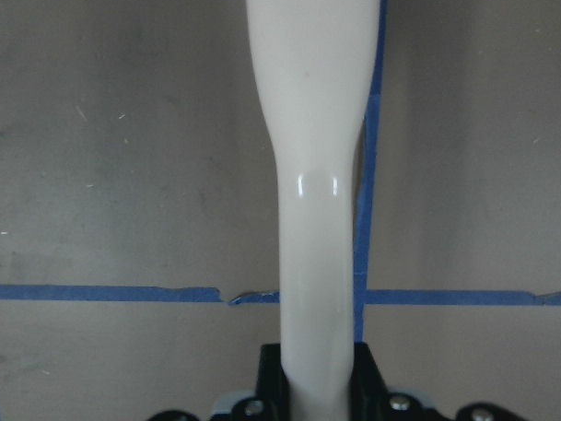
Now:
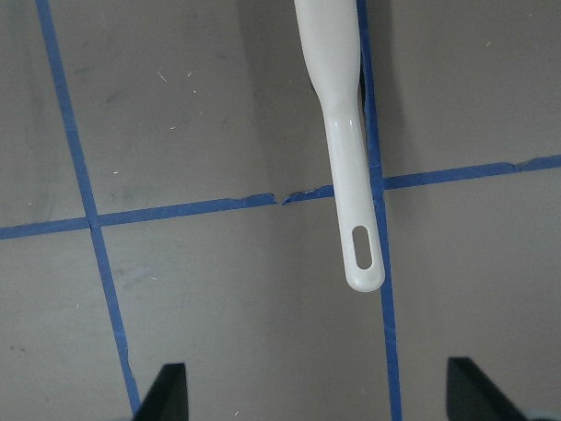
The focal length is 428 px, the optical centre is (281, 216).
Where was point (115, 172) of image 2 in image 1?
[3, 232]
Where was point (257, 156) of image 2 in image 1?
[204, 238]
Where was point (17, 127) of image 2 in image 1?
out of view
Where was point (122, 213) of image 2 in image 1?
[10, 286]
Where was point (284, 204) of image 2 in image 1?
[232, 304]
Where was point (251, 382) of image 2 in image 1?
out of view
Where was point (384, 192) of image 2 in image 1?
[365, 306]
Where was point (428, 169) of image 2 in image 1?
[427, 286]
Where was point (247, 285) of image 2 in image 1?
[171, 395]
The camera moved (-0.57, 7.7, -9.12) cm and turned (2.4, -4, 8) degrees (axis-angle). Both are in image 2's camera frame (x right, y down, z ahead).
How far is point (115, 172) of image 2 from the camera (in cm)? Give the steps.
Match in image 1: (3, 232)
Lens distortion: small
With the camera's turn undone = (3, 232) rotated by (-2.4, 4, -8) degrees = (48, 284)
Disparity in y = 284 - 172 = 112 px
Pixels from centre = 284 - 216 = 68 px
Depth = (focal length * move down - pixels from centre * move ahead) / disparity = (428 * 7.7 - 68 * (-9.12)) / 112 = (3295.6 - (-620.16)) / 112 = 3915.76 / 112 = 35.0 cm
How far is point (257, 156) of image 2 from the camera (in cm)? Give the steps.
Match in image 1: (204, 238)
Lens distortion: small
With the camera's turn undone = (204, 238) rotated by (-2.4, 4, -8) degrees = (239, 264)
Disparity in y = 264 - 156 = 108 px
Pixels from centre = 264 - 216 = 48 px
Depth = (focal length * move down - pixels from centre * move ahead) / disparity = (428 * 7.7 - 48 * (-9.12)) / 108 = (3295.6 - (-437.76)) / 108 = 3733.36 / 108 = 34.6 cm
